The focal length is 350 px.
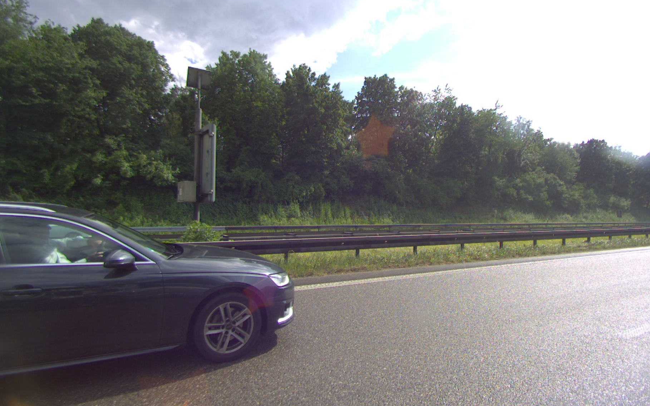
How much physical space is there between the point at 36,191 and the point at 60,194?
206cm

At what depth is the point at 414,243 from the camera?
10142 millimetres

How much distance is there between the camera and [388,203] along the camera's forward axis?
42.6 m

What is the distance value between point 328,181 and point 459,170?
21777mm

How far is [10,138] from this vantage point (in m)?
27.6

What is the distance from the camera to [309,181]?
39.0 metres

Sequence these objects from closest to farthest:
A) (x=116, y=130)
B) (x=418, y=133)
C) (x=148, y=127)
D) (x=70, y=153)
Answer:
(x=70, y=153) < (x=116, y=130) < (x=148, y=127) < (x=418, y=133)

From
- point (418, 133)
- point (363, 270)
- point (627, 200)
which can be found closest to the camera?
point (363, 270)

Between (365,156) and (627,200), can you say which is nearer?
(365,156)

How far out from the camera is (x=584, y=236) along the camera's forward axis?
14.9 metres

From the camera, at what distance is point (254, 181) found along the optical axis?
3446 cm

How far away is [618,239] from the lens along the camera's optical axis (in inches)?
590

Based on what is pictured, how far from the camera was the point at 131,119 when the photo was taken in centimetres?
3343

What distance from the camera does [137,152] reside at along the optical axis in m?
29.0

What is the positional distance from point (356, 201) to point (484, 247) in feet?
99.8

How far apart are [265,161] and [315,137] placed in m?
6.14

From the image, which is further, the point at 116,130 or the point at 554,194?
the point at 554,194

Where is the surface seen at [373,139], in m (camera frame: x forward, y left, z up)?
(51.23, -7.03, 8.83)

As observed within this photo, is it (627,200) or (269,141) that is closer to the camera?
(269,141)

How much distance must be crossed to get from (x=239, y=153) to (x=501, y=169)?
158ft

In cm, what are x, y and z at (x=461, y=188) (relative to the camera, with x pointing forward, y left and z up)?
(4889, -1923, 195)

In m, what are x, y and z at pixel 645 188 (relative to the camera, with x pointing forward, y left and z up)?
(77.32, -72.31, 3.24)

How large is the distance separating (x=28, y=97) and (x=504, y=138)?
54.6 m
